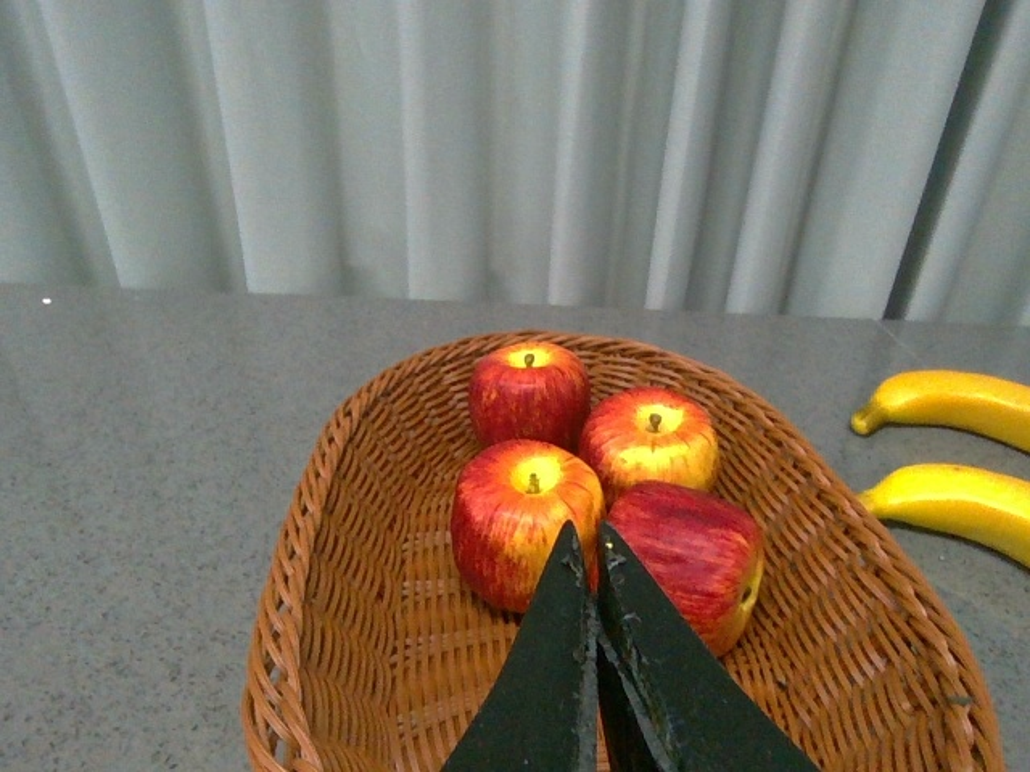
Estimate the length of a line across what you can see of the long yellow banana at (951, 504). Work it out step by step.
Physical span: about 3.8 cm
Edges: (943, 531), (964, 466)
Span in pixels = sqrt((964 - 943)^2 + (531 - 466)^2) = 68 px
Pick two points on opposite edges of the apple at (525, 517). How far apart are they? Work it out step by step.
Physical span: about 7.4 cm
Edges: (516, 612), (534, 440)
Span in pixels = sqrt((534 - 516)^2 + (612 - 440)^2) = 173 px
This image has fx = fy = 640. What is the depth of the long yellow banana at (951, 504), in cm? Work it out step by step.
Depth = focal length * physical span / span in pixels = 640 * 3.8 / 68 = 35.8 cm
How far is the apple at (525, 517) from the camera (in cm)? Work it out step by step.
Depth = focal length * physical span / span in pixels = 640 * 7.4 / 173 = 27.4 cm
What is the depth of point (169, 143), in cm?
61.0
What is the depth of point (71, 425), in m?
0.432
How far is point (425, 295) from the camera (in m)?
0.652
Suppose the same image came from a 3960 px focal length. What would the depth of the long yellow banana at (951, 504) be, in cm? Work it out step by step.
Depth = focal length * physical span / span in pixels = 3960 * 3.8 / 68 = 221.3 cm
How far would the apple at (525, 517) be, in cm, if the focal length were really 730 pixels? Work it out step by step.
Depth = focal length * physical span / span in pixels = 730 * 7.4 / 173 = 31.2 cm
